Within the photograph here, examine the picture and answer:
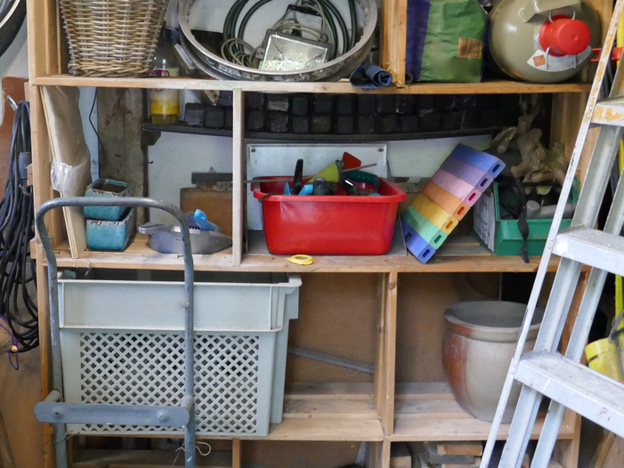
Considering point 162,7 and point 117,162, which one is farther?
point 117,162

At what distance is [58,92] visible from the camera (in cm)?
202

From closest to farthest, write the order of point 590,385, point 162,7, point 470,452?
1. point 590,385
2. point 162,7
3. point 470,452

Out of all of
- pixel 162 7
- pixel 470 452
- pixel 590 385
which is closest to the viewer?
pixel 590 385

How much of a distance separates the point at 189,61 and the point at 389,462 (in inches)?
52.7

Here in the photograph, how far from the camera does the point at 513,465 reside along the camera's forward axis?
1631 mm

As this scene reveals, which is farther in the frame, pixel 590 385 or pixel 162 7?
pixel 162 7

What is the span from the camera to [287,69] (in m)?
2.13

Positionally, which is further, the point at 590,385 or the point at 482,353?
the point at 482,353

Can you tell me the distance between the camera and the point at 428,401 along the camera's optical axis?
241cm

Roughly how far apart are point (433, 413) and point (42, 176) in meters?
1.35

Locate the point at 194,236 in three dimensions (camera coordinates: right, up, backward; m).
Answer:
(-0.33, -0.01, -2.08)

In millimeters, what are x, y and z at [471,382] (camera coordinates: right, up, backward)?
(458, -425, -2220)

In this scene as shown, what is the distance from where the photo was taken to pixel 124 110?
2333 millimetres

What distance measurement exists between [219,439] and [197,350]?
514 millimetres

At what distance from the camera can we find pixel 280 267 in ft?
6.79

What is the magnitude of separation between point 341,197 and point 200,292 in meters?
0.46

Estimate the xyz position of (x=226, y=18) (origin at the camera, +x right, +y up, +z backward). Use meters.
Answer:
(-0.27, 0.68, -2.33)

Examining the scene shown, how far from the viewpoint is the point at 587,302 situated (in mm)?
1592

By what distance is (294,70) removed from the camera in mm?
2030

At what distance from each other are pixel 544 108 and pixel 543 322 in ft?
3.48

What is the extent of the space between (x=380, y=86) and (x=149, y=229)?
77 centimetres

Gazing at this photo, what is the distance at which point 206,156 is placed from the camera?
245 centimetres
